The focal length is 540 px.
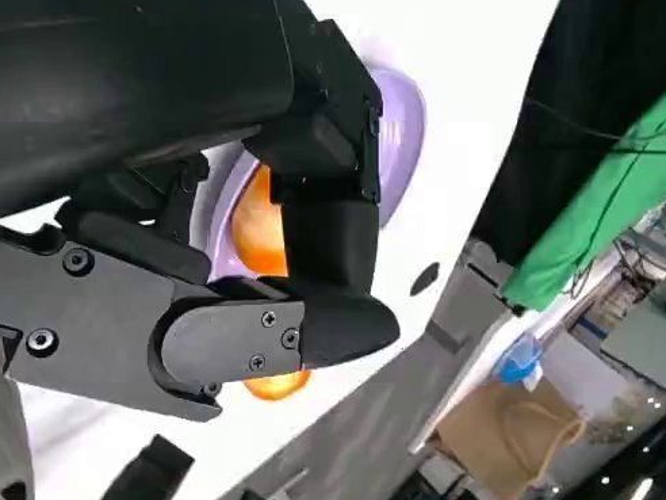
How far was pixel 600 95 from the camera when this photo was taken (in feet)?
2.376

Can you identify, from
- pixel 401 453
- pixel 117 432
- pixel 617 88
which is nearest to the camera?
pixel 117 432

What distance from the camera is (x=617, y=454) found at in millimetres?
5422

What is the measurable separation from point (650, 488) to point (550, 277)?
16.488ft

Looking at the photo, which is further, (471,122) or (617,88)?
(617,88)

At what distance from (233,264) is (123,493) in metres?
0.151

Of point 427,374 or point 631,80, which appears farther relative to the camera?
point 427,374

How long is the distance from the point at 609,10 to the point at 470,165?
277mm

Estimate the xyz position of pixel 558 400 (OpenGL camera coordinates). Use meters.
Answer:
(0.565, -0.380, -1.364)

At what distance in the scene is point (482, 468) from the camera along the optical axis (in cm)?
131.7

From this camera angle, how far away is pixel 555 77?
2.438ft

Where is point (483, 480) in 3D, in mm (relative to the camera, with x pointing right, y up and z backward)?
(365, -561, -1304)

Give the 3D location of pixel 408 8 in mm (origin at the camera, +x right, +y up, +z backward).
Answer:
(49, 158, -351)

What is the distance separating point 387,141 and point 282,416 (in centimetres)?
39.6

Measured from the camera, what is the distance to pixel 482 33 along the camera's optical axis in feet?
1.447

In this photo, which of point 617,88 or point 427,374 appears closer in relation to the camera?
point 617,88

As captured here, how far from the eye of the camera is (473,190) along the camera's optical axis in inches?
25.94

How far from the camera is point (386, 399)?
11.730 feet

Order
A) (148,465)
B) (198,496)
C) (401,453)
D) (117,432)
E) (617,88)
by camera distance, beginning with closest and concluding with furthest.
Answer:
(148,465), (117,432), (198,496), (617,88), (401,453)

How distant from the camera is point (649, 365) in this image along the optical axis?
1.208 meters

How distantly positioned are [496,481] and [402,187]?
1.100 meters

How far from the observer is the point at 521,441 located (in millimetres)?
1308

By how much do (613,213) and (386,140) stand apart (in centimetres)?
62.5
